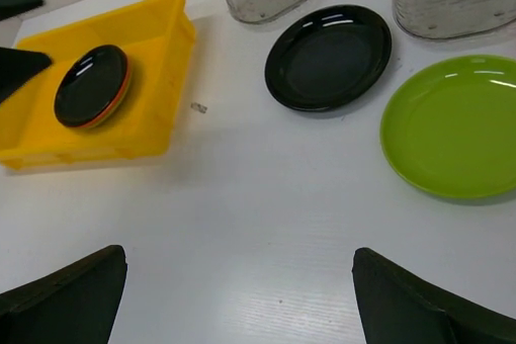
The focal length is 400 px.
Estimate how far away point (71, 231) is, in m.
0.56
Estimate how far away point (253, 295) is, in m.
0.41
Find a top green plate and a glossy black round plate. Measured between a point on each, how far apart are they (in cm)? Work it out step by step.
Top green plate: at (474, 126), depth ~ 37.4 cm
Glossy black round plate: at (92, 89), depth ~ 61.2 cm
Offset across the image ~ 47.0 cm
Depth offset = 61.2 - 37.4 = 23.8 cm
Distance = sqrt(offset across the image**2 + depth offset**2) = sqrt(47.0**2 + 23.8**2) = 52.7 cm
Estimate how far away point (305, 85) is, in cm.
47.1
